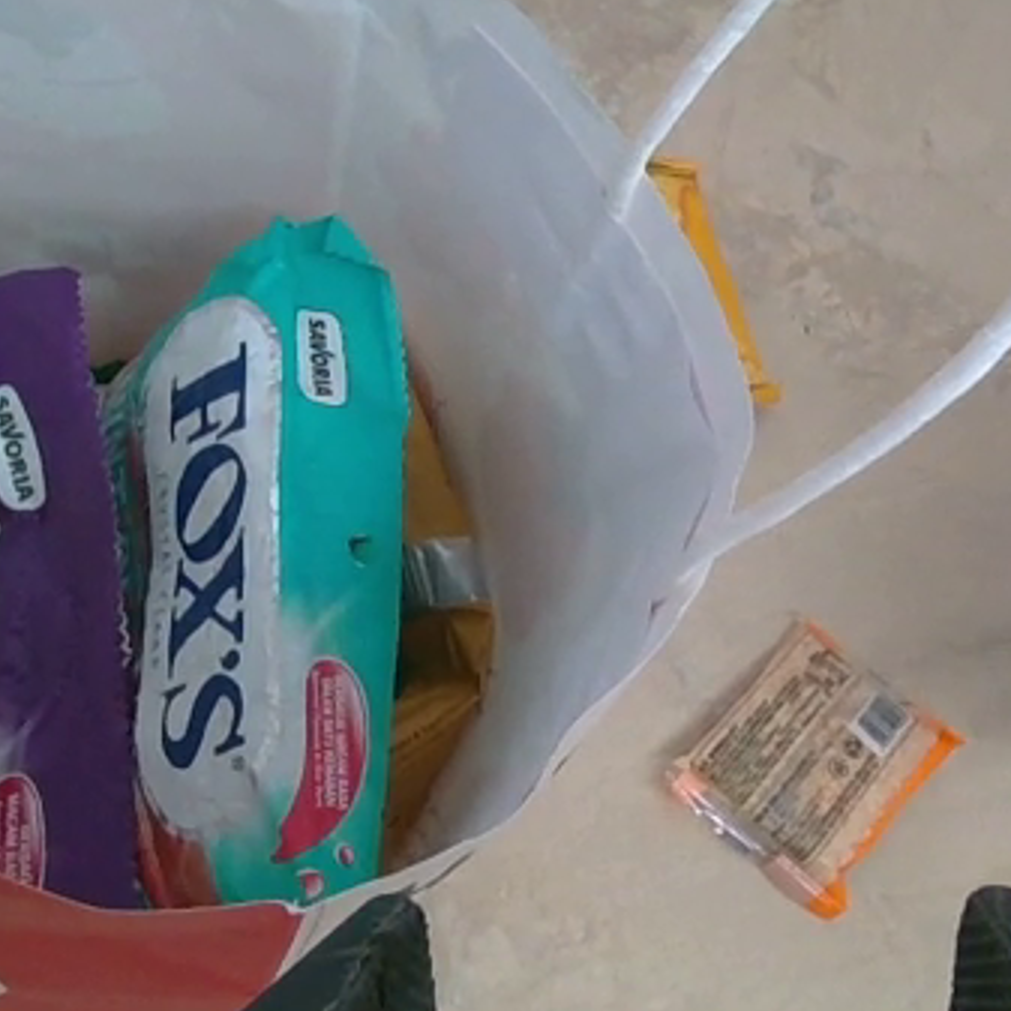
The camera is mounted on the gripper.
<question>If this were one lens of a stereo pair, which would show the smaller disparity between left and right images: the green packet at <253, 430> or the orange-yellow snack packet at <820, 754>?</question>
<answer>the orange-yellow snack packet</answer>
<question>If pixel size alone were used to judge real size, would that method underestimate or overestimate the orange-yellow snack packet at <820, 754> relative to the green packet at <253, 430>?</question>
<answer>underestimate</answer>
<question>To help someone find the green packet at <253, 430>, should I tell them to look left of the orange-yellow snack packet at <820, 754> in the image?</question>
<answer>yes</answer>
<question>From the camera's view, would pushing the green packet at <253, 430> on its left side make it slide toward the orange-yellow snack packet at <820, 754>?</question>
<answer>yes</answer>
